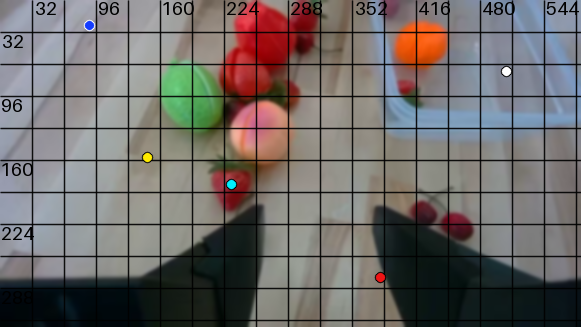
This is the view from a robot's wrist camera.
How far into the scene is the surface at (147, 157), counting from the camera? It's about 26.1 centimetres away.
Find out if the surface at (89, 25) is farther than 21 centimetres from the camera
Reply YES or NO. YES.
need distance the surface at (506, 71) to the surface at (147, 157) That's roughly 40.0 centimetres.
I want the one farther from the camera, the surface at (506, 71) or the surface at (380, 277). The surface at (506, 71) is further.
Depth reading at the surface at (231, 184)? I'd estimate 23.1 centimetres.
